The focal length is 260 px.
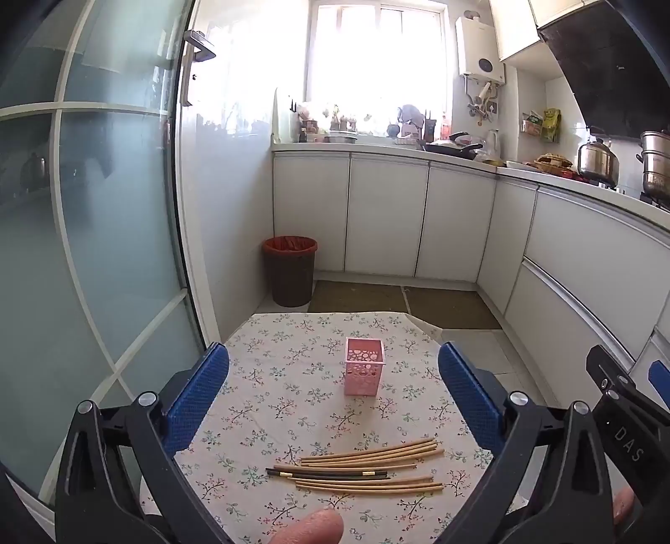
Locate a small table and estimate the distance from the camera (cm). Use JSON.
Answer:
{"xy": [268, 377], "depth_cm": 53.4}

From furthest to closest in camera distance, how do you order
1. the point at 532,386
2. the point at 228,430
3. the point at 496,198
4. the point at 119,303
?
the point at 496,198 > the point at 532,386 > the point at 228,430 > the point at 119,303

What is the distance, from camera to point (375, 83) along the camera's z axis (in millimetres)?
1523

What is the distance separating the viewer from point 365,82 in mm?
1527

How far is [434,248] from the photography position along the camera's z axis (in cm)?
134.7

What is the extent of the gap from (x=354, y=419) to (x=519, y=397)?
45.2cm

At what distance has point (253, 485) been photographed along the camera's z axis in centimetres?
29.8

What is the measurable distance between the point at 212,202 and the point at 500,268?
1.307m

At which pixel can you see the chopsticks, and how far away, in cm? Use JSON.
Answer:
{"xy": [360, 469], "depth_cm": 33.9}

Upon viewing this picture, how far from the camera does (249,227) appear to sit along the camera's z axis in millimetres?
1062

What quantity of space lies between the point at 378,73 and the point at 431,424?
2092 millimetres

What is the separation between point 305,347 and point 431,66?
6.842 ft

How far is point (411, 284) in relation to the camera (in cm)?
147.4

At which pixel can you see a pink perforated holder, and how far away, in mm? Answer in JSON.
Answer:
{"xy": [363, 366], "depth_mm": 464}

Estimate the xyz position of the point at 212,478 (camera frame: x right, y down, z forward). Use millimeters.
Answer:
(-205, 340, 291)

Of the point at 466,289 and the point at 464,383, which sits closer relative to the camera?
the point at 464,383

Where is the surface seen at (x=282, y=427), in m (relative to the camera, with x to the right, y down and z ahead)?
(-0.099, 0.288, 0.417)

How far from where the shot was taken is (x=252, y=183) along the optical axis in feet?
3.367

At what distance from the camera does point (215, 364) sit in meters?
0.096

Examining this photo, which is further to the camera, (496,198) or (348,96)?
(348,96)
